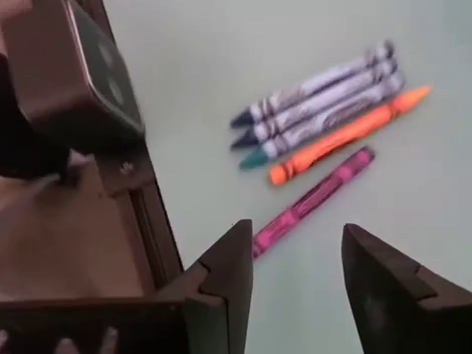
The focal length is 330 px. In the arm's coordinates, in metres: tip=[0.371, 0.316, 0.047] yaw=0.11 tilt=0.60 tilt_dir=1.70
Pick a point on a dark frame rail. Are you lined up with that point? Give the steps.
Dark frame rail: pixel (149, 231)
Spot straight below the gripper: (297, 243)
Gap right in the image ≈ -0.067 m
Gap up in the image ≈ 0.005 m
Image right, in the arm's axes = (cos(yaw), sin(yaw)) = (cos(0.11), sin(0.11)) = (0.994, 0.110)
Image up, in the arm's axes = (-sin(yaw), cos(yaw)) = (-0.110, 0.994)
Move = gap right · image right + gap up · image up = -0.067 · (0.994, 0.110) + 0.005 · (-0.110, 0.994) = (-0.067, -0.002) m
New position = tip + move = (0.371, 0.316) + (-0.067, -0.002) = (0.304, 0.314) m
Distance to move = √((-0.067)² + (-0.002)²) = 0.067 m
Lined up (within 0.02 m)? 0.067 ≥ 0.02, so no
